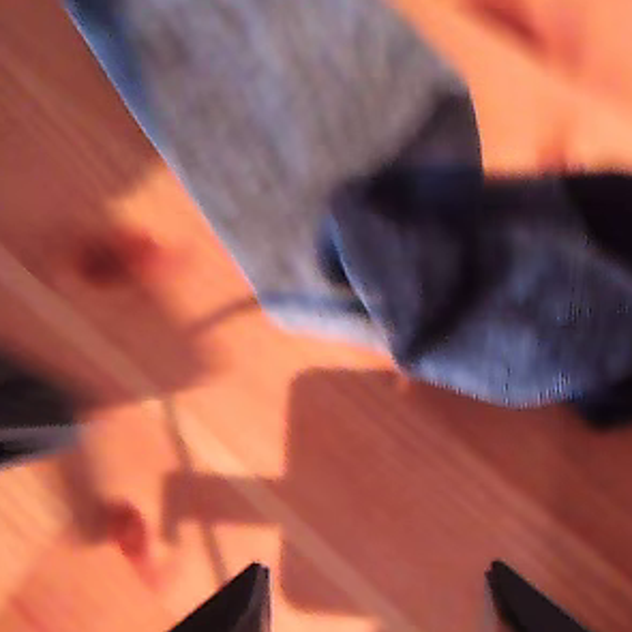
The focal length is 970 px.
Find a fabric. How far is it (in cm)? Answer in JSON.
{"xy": [311, 123], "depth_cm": 28.2}
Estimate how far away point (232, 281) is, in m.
0.288
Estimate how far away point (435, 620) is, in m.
0.260
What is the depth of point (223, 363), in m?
0.286
